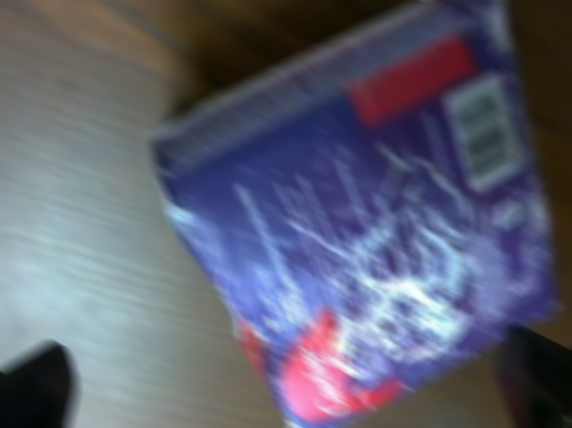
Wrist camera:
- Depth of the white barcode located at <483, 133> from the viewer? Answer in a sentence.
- The range from the camera to the white barcode located at <483, 133> is 5.1 in.
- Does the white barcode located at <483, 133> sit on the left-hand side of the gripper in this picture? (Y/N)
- N
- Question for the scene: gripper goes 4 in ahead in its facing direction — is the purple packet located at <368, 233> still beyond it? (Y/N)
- N
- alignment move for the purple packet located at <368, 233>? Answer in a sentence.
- Depth aside, aligning with the purple packet located at <368, 233> needs a move of 1.1 in to the right and 0.5 in up.
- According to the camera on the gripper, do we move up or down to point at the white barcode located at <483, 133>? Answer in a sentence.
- In the gripper's camera frame, the direction toward the white barcode located at <483, 133> is up.
